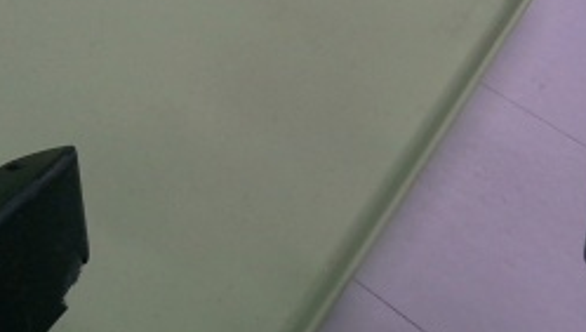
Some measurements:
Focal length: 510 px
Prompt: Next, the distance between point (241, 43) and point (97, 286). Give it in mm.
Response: roughly 100 mm

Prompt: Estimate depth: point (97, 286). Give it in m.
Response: Looks like 0.160 m.

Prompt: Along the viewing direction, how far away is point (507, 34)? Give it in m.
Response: Depth: 0.195 m.

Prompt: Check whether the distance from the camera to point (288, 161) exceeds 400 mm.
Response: no

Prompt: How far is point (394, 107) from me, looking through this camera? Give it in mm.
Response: Somewhere near 188 mm.

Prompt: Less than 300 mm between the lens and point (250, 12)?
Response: yes

